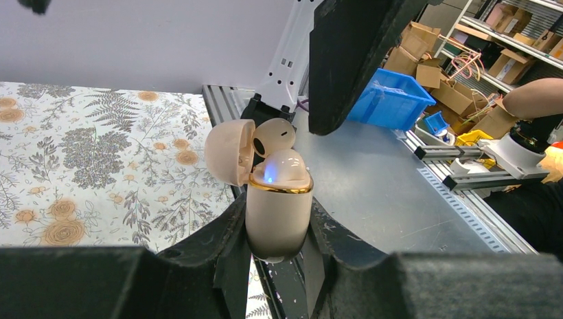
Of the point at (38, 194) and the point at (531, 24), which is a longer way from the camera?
The point at (531, 24).
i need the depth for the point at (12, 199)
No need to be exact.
~15 inches.
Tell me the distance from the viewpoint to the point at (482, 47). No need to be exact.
~143 inches.
